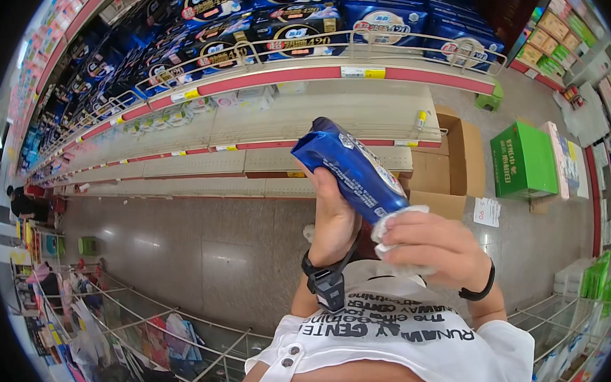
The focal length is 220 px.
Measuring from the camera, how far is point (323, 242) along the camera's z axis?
23.6 centimetres

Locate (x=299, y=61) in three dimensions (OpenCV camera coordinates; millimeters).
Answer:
(-13, -234, 344)

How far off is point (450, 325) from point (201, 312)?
1795 millimetres

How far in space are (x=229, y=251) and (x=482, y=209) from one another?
191.5cm

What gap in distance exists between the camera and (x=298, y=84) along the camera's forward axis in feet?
2.15

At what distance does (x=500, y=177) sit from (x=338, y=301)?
1733 millimetres

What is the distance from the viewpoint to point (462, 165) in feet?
3.67

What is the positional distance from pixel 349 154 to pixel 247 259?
142.0 cm

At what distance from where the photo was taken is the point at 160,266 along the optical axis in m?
1.48

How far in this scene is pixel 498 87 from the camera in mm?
1088

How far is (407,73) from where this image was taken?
0.32m

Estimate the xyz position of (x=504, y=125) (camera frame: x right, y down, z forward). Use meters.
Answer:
(1.810, -0.611, 1.305)

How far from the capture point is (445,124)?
129.8cm

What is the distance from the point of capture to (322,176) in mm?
195

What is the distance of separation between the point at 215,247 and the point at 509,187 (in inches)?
89.12

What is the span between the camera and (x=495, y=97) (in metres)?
1.17

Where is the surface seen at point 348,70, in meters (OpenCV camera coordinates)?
(0.072, -0.213, 0.336)
